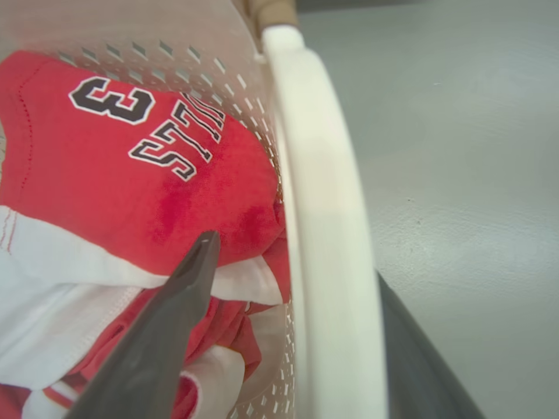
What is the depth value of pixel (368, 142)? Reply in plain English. From where the picture was taken, pixel (368, 142) is about 0.189 m away.
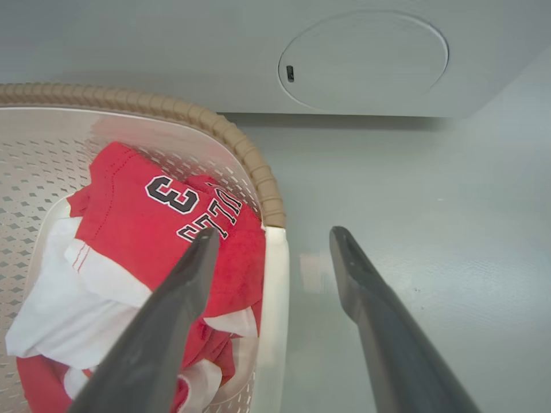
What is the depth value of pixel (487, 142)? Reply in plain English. From where the picture was taken, pixel (487, 142) is about 0.228 m away.
